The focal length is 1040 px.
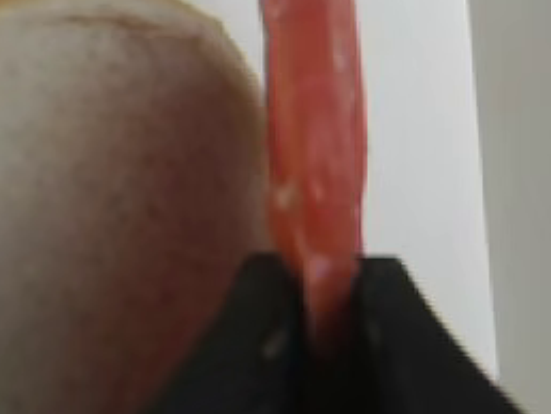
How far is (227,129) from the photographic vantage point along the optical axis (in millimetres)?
164

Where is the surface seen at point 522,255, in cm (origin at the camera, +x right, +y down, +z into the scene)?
(5.6, 1.1, 23.8)

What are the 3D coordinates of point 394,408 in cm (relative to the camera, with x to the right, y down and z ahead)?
(1.0, 1.6, 8.6)

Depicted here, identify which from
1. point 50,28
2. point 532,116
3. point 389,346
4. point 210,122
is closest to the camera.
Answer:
point 389,346

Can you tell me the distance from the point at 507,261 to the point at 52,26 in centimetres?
13.5

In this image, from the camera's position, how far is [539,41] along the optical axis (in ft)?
0.71

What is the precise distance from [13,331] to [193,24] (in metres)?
0.05

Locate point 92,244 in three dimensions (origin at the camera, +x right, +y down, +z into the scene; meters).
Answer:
(-0.026, 0.005, 0.151)

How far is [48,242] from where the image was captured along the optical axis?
0.478 feet

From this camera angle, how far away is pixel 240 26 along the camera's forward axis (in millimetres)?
179

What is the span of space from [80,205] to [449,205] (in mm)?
104

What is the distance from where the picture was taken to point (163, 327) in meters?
0.16

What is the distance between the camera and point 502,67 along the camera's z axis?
0.22m

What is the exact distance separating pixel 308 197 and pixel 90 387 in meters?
0.06

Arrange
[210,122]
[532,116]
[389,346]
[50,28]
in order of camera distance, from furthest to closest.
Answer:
[532,116]
[210,122]
[50,28]
[389,346]

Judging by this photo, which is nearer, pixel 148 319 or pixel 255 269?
pixel 255 269

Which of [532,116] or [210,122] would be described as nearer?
[210,122]

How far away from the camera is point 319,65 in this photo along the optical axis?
110mm

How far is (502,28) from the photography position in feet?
0.72

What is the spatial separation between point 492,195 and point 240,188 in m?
0.09

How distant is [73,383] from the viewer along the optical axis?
15.3cm

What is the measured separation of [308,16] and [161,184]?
0.05 meters

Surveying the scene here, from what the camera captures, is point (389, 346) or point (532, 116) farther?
point (532, 116)
